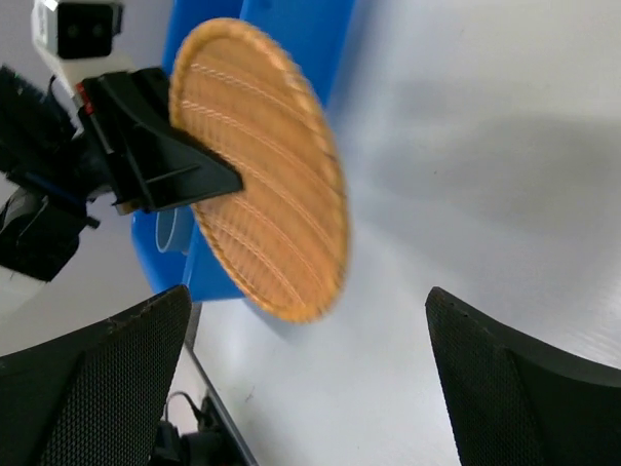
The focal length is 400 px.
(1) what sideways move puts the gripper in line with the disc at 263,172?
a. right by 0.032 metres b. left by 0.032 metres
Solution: b
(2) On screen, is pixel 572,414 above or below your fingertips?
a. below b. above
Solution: a
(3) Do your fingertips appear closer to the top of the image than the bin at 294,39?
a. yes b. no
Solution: b
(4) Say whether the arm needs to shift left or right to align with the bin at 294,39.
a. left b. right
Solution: a
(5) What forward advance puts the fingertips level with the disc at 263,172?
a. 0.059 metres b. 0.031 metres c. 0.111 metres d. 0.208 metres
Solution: c
